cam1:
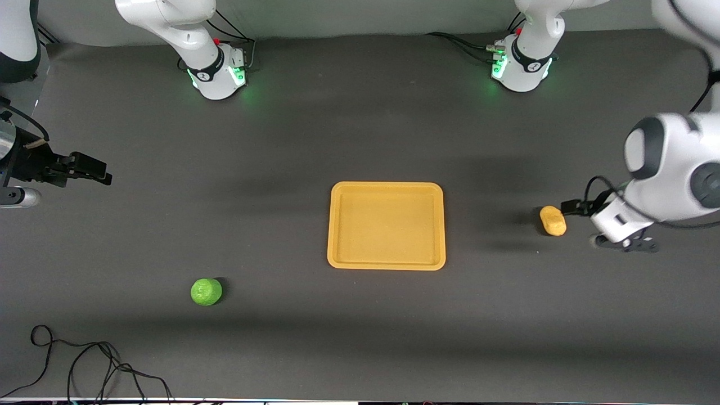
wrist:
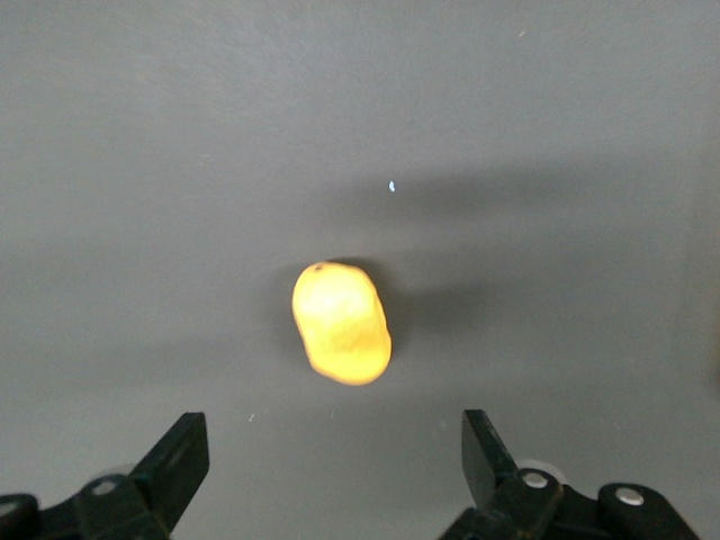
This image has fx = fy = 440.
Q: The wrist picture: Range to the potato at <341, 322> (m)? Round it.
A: The distance between the camera and the potato at <341, 322> comes out to 0.27 m.
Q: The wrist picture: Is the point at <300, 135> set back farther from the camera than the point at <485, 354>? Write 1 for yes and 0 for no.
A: 0
